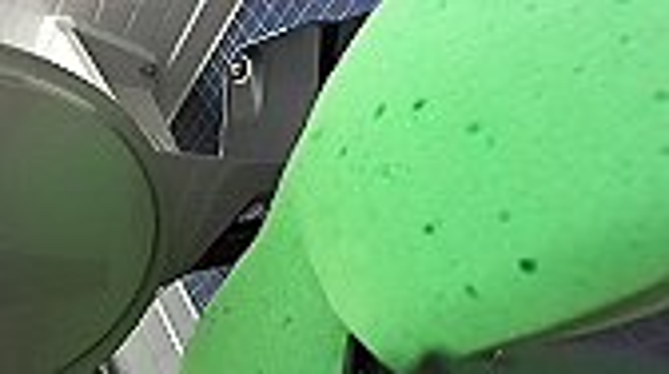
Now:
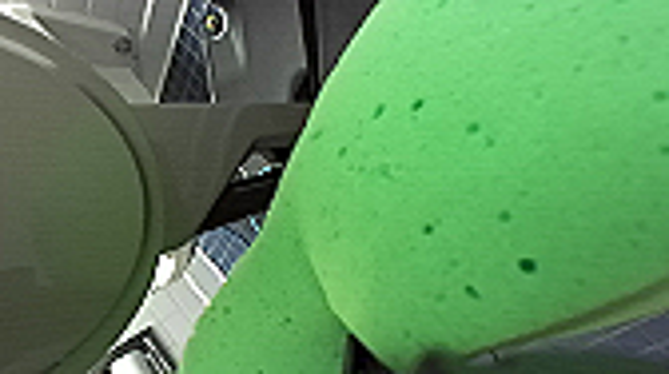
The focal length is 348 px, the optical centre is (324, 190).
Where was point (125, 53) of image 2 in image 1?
[149, 77]
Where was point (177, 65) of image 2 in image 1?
[194, 97]
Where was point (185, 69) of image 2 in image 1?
[201, 101]
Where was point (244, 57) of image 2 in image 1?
[260, 104]
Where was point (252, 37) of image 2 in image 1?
[271, 89]
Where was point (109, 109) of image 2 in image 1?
[141, 159]
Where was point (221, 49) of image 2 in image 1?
[240, 93]
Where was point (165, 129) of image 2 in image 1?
[180, 174]
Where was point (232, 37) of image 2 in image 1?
[253, 85]
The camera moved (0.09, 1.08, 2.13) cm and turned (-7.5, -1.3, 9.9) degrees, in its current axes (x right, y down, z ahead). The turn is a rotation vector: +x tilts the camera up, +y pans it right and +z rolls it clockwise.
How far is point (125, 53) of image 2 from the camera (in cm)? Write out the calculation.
Same point in image 1: (149, 77)
Lens distortion: small
Without the rotation = (149, 77) rotated by (7.5, 1.3, -9.9) degrees = (130, 59)
Parallax in y = 59 - 53 = 6 px, too small to triangulate
Estimated depth ≈ 93.7 cm
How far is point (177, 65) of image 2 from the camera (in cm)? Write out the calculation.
Same point in image 1: (194, 97)
Lens distortion: small
Without the rotation = (194, 97) rotated by (7.5, 1.3, -9.9) degrees = (179, 72)
Parallax in y = 72 - 65 = 7 px, too small to triangulate
Estimated depth ≈ 101.5 cm
